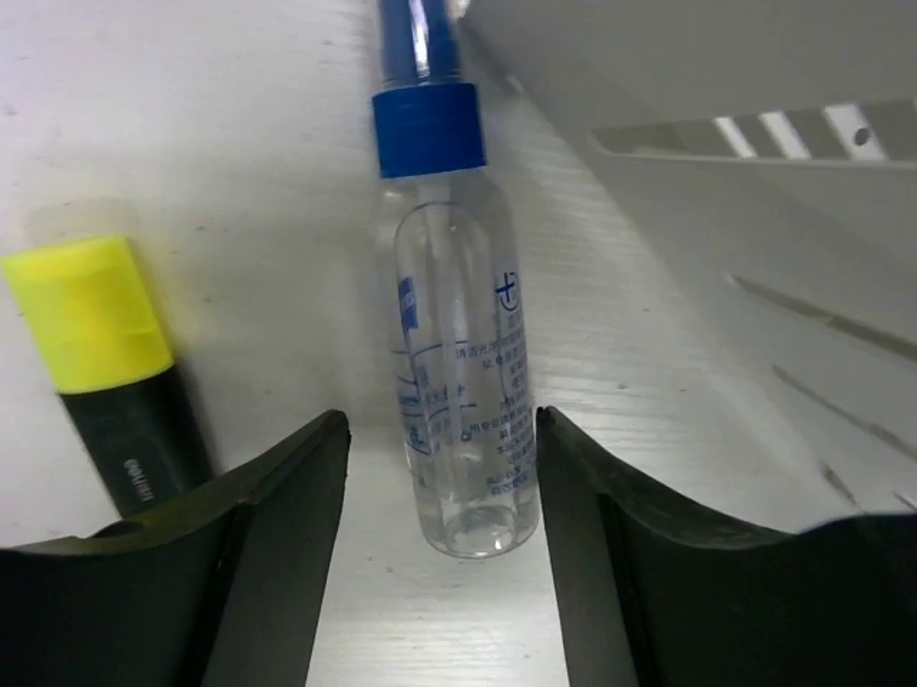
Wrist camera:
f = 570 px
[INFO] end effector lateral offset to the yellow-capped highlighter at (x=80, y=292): left: 8cm
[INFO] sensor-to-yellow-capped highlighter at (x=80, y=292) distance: 12cm
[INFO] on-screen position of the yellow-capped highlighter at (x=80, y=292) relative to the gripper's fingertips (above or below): above
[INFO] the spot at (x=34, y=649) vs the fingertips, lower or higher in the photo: lower
